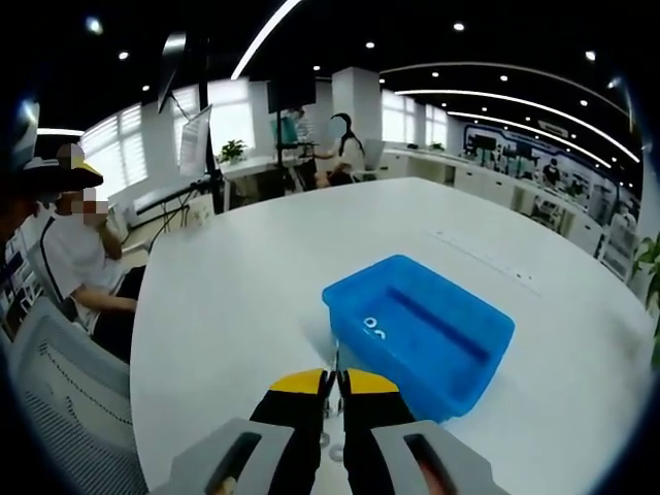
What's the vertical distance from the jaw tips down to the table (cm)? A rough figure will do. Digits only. 7
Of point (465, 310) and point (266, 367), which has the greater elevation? point (465, 310)
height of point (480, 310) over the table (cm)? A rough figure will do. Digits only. 4
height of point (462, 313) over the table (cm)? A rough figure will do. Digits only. 3
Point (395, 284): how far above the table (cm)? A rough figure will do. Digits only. 2
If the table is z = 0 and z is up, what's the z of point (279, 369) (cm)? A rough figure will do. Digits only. 0
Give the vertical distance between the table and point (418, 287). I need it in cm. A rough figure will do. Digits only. 3
